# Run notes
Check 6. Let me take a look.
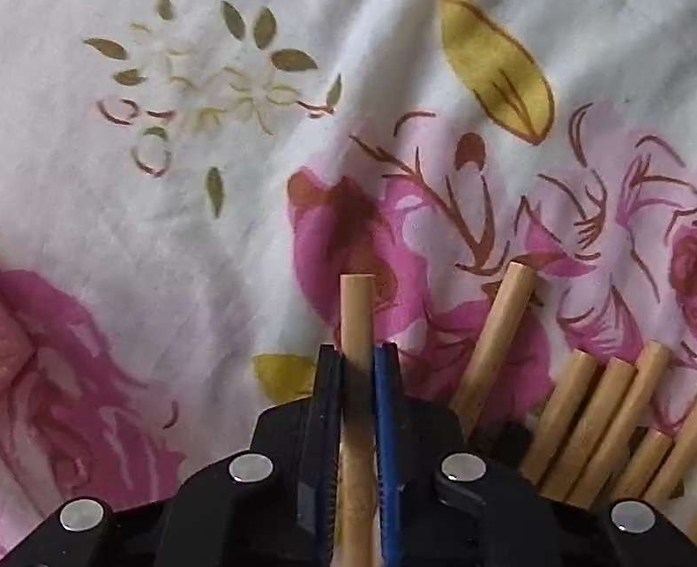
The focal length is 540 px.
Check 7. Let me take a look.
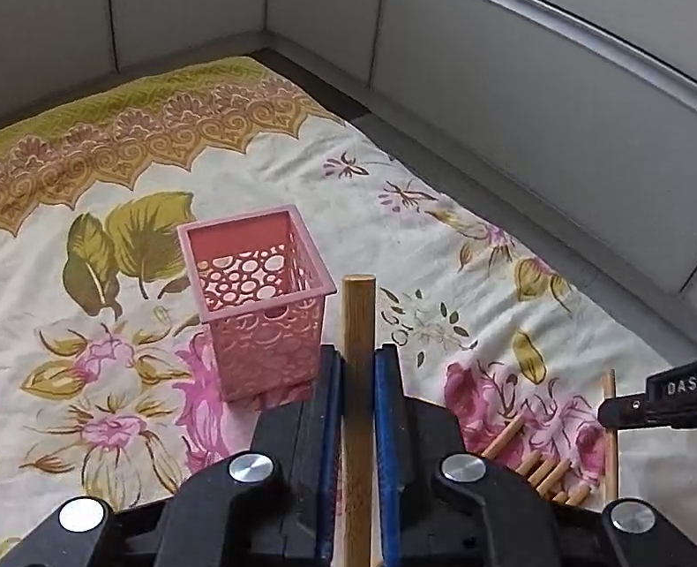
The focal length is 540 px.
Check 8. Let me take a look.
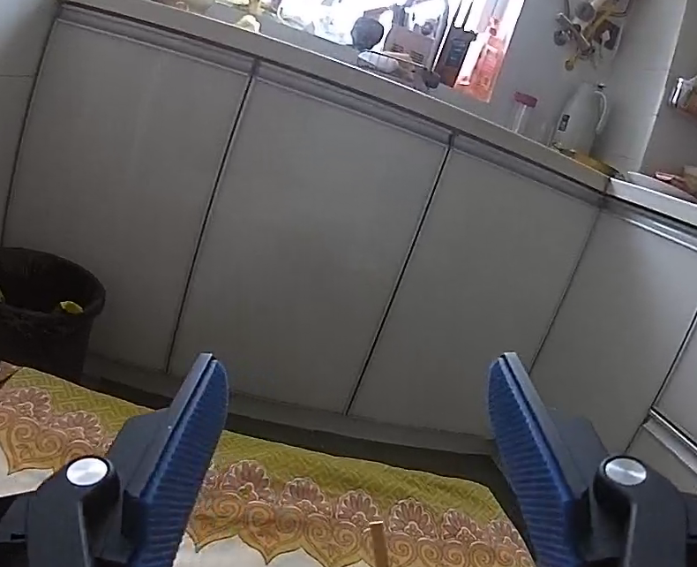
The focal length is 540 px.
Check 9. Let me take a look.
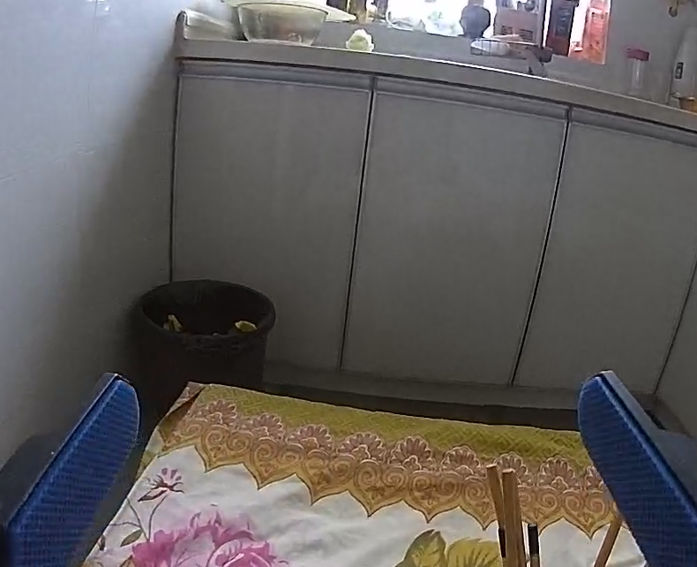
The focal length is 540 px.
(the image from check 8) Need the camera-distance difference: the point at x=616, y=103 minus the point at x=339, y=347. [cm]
I'd say 38.3 cm.
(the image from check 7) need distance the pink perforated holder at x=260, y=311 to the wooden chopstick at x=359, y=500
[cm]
Just about 18.3 cm.
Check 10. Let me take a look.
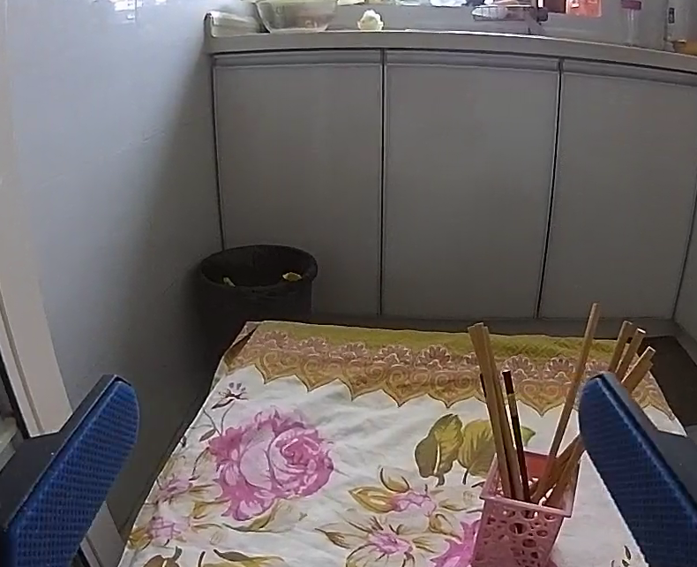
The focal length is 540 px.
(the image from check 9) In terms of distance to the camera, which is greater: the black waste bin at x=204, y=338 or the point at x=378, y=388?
the point at x=378, y=388
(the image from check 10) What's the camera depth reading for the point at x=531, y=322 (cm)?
About 135.7 cm.
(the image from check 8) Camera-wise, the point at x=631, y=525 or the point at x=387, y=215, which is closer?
The point at x=631, y=525, it seems.
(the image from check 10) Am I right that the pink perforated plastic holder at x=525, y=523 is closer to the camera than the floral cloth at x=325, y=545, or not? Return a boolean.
True
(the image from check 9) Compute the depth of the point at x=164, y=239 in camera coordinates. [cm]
It's 110.2 cm away.
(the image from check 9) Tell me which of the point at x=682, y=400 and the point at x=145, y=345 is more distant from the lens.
The point at x=682, y=400, it's more distant.
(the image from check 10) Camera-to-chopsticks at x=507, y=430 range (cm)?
Looks like 44.9 cm.
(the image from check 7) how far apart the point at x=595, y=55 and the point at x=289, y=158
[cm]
About 49.3 cm apart.
